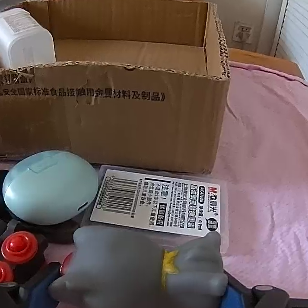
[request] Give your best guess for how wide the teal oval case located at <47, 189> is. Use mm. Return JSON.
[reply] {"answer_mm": 57}
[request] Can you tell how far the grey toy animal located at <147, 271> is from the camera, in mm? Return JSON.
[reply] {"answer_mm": 120}
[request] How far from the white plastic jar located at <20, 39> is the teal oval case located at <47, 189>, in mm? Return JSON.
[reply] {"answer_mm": 136}
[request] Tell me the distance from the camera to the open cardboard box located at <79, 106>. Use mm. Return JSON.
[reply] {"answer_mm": 189}
